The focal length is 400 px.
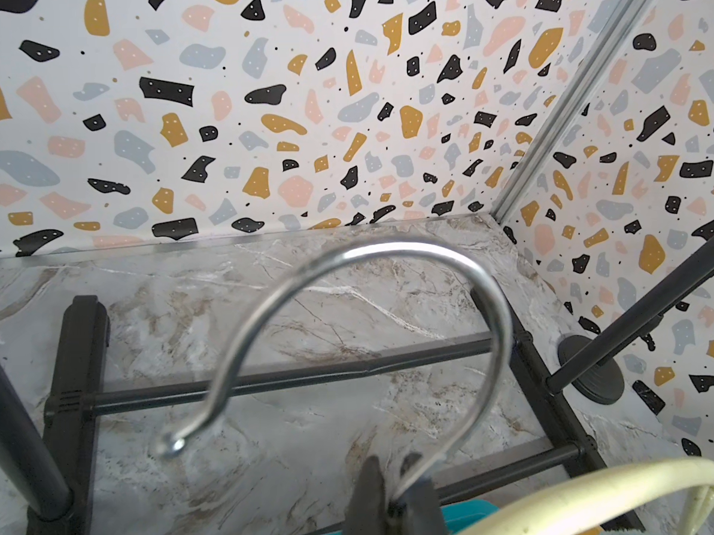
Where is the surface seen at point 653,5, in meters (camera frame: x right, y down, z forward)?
(0.486, -0.402, 0.603)

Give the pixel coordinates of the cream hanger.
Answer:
(598, 497)

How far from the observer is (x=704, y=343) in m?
0.616

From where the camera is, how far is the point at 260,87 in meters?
0.485

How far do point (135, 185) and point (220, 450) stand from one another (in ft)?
1.013

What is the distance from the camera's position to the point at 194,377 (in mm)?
462

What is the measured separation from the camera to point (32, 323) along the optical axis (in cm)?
45.0

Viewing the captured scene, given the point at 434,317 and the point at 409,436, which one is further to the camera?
the point at 434,317

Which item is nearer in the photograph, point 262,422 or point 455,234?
point 262,422

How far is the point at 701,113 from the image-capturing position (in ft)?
1.896

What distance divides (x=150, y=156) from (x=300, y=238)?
0.771 feet

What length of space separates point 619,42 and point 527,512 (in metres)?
0.796

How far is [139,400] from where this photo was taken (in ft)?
1.329

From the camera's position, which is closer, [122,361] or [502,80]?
[122,361]

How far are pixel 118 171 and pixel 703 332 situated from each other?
0.875 m

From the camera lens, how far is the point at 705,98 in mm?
571

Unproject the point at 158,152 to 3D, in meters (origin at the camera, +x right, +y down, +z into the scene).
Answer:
(-0.233, -0.129, 0.492)

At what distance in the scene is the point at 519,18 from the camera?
22.19 inches
